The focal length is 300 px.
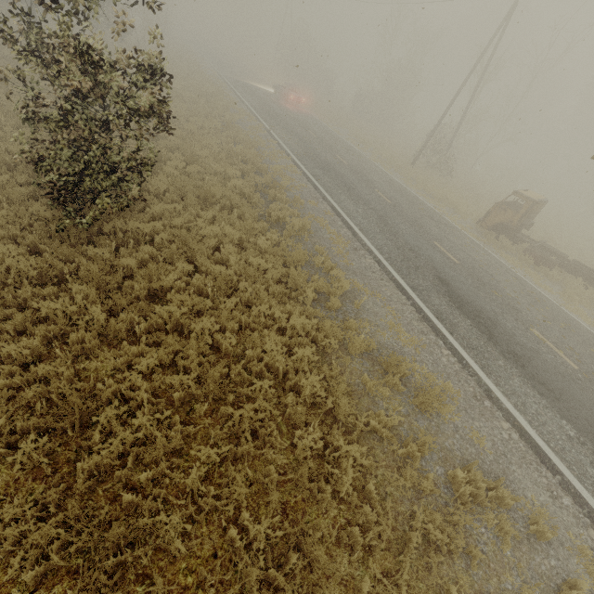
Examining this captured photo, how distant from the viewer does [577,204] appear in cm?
3156

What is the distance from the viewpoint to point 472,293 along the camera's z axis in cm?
1020

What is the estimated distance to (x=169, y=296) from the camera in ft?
19.7

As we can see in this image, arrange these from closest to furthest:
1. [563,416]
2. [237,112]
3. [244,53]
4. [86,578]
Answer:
[86,578] → [563,416] → [237,112] → [244,53]

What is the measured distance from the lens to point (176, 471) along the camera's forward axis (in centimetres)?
435

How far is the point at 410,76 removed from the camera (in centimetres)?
3353

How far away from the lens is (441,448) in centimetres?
567

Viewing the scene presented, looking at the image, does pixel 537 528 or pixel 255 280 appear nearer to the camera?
pixel 537 528

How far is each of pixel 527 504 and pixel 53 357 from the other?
28.4 ft

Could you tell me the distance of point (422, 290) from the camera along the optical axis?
376 inches

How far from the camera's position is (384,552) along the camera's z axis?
4.34 metres

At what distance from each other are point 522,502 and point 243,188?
11741mm

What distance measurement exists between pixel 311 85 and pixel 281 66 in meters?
5.41

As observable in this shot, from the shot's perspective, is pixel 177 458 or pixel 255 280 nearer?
pixel 177 458

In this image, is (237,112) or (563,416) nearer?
(563,416)

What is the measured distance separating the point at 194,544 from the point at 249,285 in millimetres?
5100

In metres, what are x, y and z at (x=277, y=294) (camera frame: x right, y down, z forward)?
(-0.50, -0.06, 7.81)

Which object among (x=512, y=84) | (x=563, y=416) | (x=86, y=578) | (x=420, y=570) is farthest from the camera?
(x=512, y=84)

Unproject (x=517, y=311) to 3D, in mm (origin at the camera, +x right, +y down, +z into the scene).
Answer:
(7526, 491, 10141)

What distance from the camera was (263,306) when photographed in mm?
6777

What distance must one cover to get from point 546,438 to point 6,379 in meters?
10.2
